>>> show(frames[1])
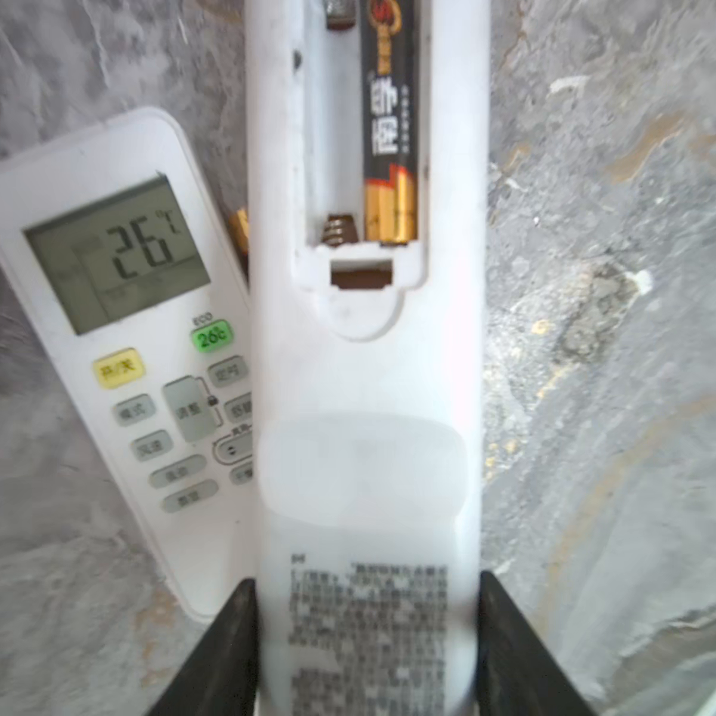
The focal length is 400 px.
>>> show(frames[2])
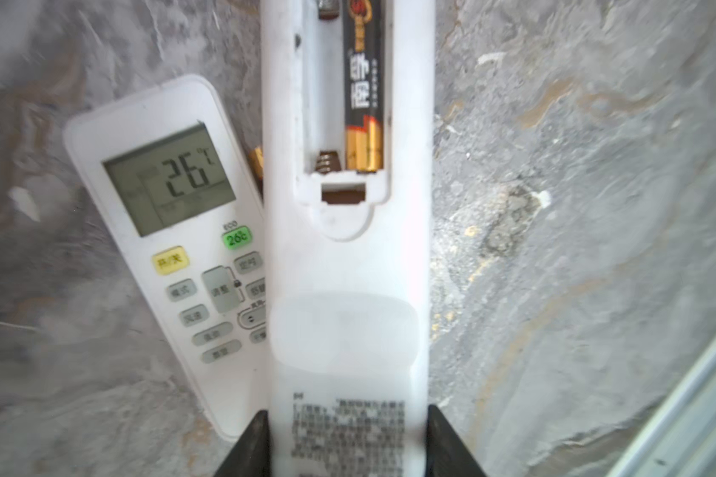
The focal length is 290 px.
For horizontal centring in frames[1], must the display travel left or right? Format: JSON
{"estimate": "right"}

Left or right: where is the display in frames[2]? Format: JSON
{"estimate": "left"}

